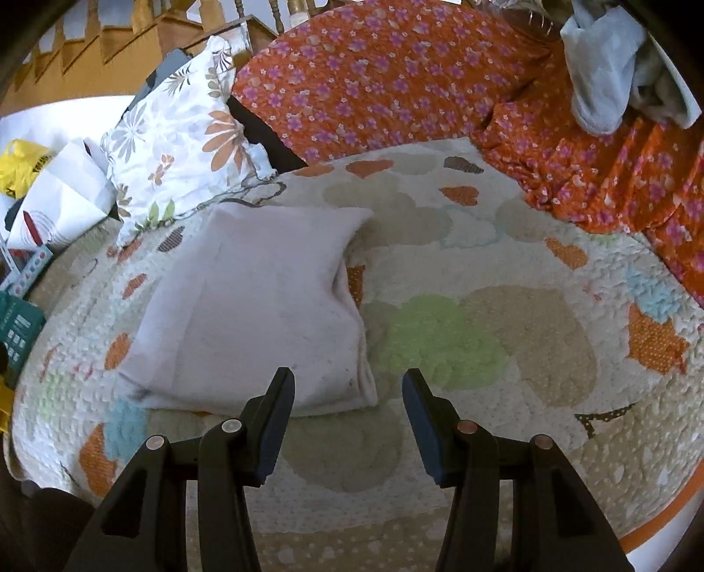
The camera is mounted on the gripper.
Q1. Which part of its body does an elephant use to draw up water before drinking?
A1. Its trunk

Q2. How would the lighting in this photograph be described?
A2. Somewhat dim and uneven

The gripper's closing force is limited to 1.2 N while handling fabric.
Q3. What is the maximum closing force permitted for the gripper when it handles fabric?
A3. 1.2 N

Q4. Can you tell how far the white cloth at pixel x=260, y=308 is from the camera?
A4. Maybe 7.7 in.

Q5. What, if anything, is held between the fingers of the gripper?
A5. Nothing

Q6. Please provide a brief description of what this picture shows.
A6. A pale folded cloth lies on a patterned quilt in front of two black gripper fingers, with a floral pillow, bright red-orange floral fabric and wooden stair railings behind it.

